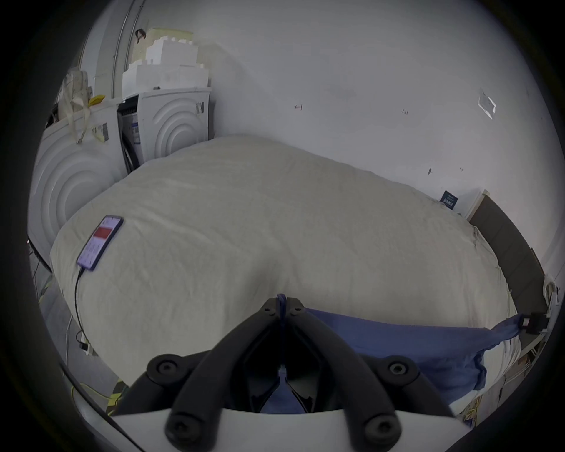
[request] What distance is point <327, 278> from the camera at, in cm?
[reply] 29.9cm
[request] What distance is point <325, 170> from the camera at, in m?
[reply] 0.727m
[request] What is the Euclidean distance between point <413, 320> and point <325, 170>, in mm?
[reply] 669mm
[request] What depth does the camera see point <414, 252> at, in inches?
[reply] 15.7in
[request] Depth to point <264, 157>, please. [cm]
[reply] 70.0cm
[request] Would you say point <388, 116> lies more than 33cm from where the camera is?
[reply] yes
